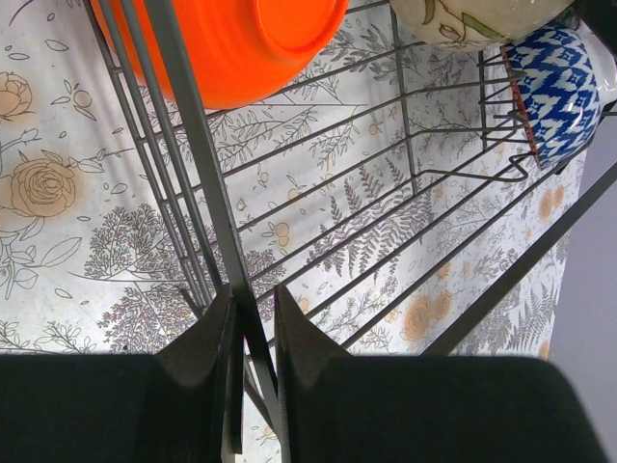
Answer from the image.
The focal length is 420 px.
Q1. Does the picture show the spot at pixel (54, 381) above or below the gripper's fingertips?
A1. In the picture, the spot at pixel (54, 381) is below the gripper's fingertips.

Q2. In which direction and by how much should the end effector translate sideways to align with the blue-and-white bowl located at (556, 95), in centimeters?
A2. About 19.2 centimeters to the right, I think.

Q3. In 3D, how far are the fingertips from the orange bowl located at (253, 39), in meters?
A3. 0.089 meters in a straight line.

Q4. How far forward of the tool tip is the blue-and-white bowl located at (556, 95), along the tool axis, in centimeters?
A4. Estimated 16.1 centimeters.

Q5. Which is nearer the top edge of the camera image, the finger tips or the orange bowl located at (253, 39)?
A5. The orange bowl located at (253, 39) is nearer the top of the camera image than the finger tips.

